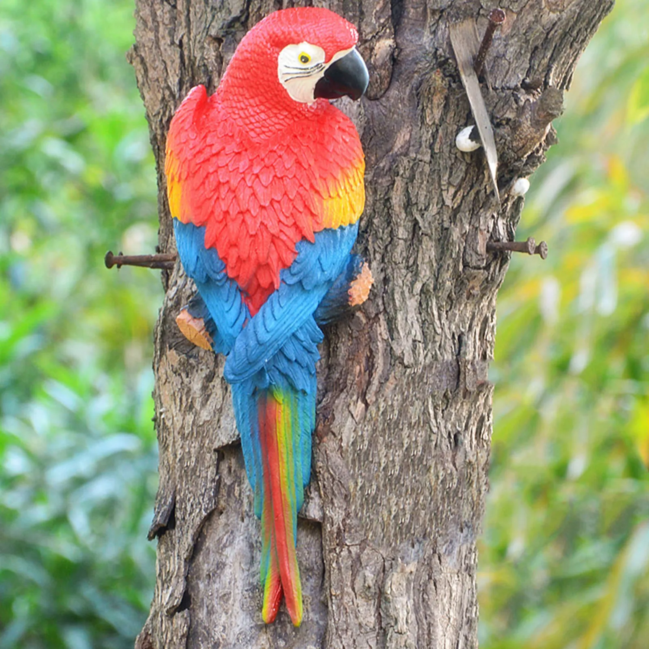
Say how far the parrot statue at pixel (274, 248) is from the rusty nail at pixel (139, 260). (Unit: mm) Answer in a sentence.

The parrot statue at pixel (274, 248) and the rusty nail at pixel (139, 260) sit about 103 mm from each other.

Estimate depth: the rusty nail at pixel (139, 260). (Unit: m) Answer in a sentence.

The estimated depth of the rusty nail at pixel (139, 260) from the camera is 0.593 m.

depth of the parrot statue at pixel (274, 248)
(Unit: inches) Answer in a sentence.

Seen from the camera, the parrot statue at pixel (274, 248) lies at a depth of 20.5 in.

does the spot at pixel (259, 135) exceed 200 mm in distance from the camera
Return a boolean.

true

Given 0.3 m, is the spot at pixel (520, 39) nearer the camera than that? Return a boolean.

false

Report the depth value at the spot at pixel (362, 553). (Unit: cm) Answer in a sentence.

Relative to the camera, the spot at pixel (362, 553) sits at a depth of 54.3 cm.

